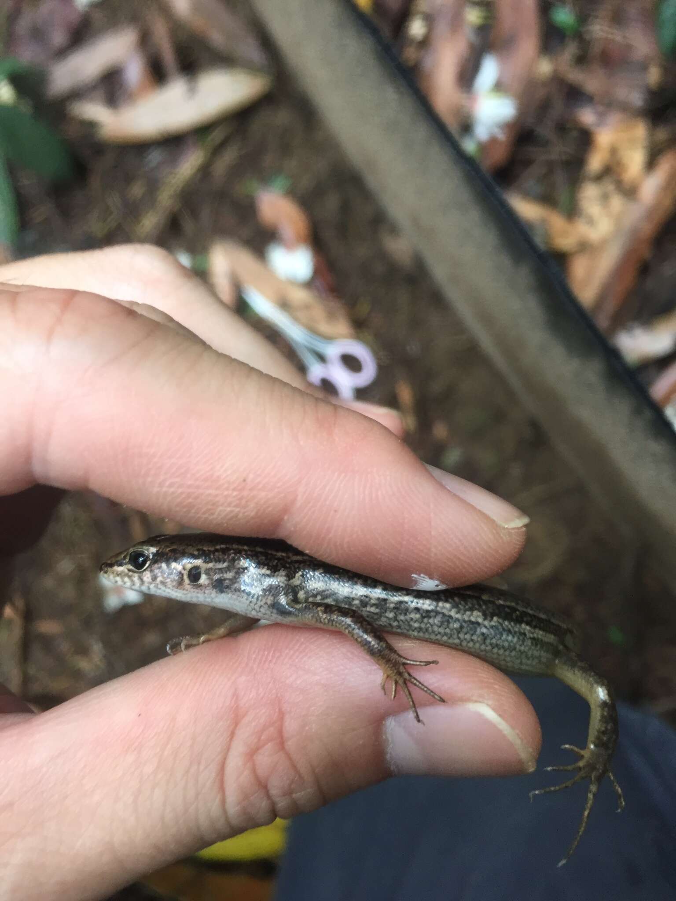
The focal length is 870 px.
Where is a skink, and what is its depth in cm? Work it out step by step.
Location: (371, 613)
Endpoints: (115, 555), (613, 703)
Size in the image = √((613 - 115)² + (703 - 555)²) = 520 px
True size ≈ 5.2 cm
Distance = focal length × true size / size in the image = 870 × 5.2 / 520 = 8.7 cm
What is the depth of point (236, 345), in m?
0.10
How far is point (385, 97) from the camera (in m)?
0.12
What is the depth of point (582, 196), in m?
0.11
